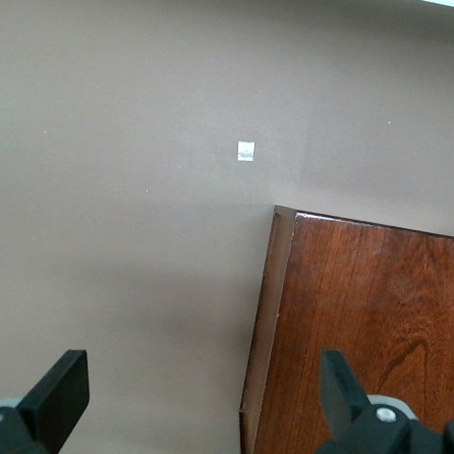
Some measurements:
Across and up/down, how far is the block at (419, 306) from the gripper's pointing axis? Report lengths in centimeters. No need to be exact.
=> right by 21 cm, then down by 6 cm
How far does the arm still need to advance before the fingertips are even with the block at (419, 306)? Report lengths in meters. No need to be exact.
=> about 0.25 m
